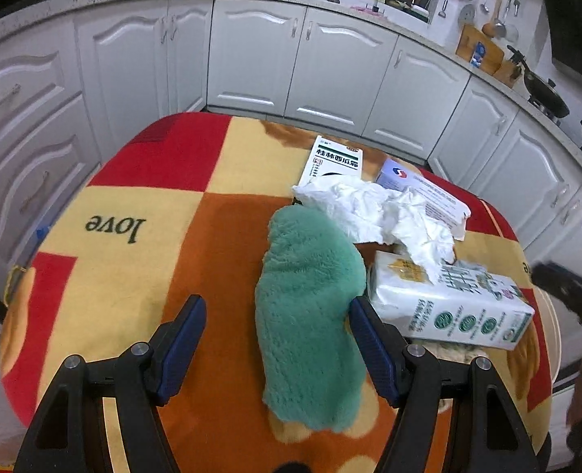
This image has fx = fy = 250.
Query: Compared with the spot at (406, 80), is the spot at (82, 234) farther from the camera? Write 1 for yes and 0 for no.
Result: 0
Query: depth of the blanket-covered table at (199, 258)
(Unit: inches) A rough figure will do.
Result: About 7 in.
Query: Distance, the spot at (406, 80) to the blanket-covered table at (199, 258) in inches? A rough figure will do.
Result: Straight line: 54 in.
Query: Give the 3D distance separating the spot at (418, 106) and the spot at (248, 87). (Unit: inches) A rough figure will do.
Result: Roughly 37 in in a straight line.
Query: Estimate how far the spot at (83, 165) lies from the spot at (175, 230) in the physical scene. (Unit: inches) A rough figure will do.
Result: approx 21 in
Query: What's the camera depth reading for the spot at (100, 352) in inches? A rough figure will do.
Result: Its depth is about 4 in.
